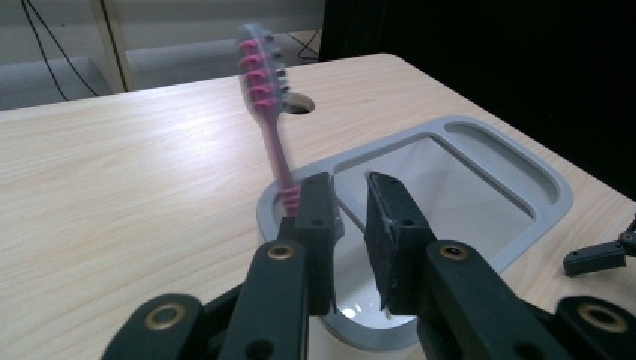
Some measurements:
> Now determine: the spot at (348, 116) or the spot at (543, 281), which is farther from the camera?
the spot at (348, 116)
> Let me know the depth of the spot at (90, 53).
117.8 cm
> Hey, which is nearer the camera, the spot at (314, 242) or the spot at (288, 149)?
the spot at (314, 242)
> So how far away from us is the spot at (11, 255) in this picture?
20.3 cm
